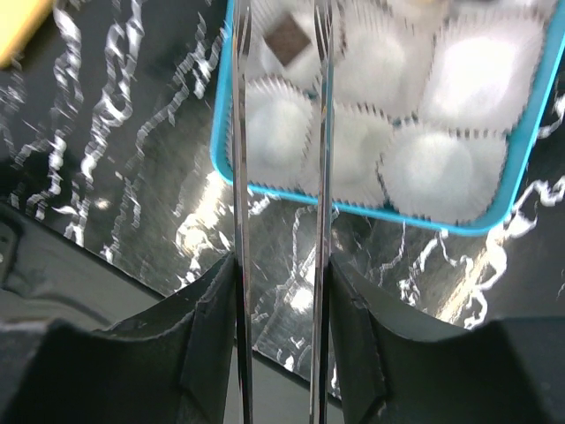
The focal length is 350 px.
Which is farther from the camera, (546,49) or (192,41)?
(192,41)

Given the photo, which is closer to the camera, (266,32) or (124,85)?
(266,32)

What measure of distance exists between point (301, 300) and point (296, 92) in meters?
0.165

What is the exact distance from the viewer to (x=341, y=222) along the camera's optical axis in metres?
0.272

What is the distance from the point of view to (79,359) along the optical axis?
0.132ft

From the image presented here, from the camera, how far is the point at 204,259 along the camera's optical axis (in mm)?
301

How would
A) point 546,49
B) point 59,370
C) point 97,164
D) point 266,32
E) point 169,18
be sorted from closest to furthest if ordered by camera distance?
point 59,370 → point 546,49 → point 266,32 → point 169,18 → point 97,164

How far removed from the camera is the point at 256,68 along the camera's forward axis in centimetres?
24.9

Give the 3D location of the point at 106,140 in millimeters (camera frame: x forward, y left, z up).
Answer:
(297, 156, 65)

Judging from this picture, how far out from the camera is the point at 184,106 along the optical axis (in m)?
0.278

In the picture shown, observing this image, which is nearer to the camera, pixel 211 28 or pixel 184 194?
pixel 211 28

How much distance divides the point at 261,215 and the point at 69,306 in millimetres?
218

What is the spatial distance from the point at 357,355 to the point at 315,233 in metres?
0.193

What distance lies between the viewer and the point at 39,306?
340 mm

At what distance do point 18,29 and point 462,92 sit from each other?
352mm

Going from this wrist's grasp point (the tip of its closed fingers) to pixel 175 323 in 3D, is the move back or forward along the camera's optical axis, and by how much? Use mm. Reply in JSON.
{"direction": "back", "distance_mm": 74}

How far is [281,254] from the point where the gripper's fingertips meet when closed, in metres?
0.138

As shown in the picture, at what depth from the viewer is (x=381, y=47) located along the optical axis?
221 millimetres

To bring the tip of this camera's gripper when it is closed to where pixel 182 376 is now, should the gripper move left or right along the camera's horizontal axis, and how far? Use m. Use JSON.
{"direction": "left", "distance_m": 0.019}

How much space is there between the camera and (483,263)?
25.7 cm

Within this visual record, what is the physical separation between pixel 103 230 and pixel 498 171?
32.0cm

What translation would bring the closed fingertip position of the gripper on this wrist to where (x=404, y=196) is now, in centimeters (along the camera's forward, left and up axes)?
(8.5, -8.2, 3.2)

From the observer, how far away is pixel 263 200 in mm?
280

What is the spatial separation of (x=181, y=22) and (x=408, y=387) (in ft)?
0.964

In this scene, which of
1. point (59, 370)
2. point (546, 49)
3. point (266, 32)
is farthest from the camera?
point (266, 32)

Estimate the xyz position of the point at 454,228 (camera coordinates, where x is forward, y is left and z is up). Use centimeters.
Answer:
(20.8, -10.2, -0.8)

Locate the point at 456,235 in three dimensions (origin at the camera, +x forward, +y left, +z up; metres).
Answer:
(0.258, -0.128, -0.015)
